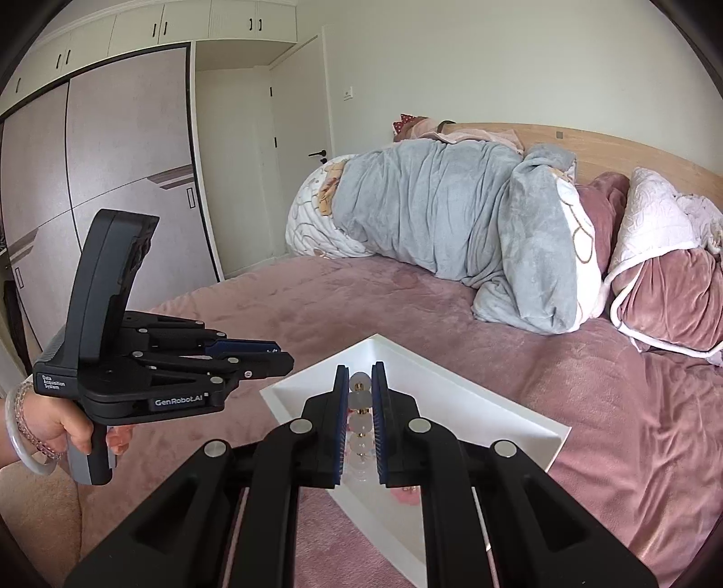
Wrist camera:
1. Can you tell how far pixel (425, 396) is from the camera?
32.9 centimeters
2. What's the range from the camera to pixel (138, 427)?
33.4 centimeters
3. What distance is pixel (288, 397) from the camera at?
33.3 centimeters
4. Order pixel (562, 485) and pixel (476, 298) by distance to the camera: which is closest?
Pixel (562, 485)
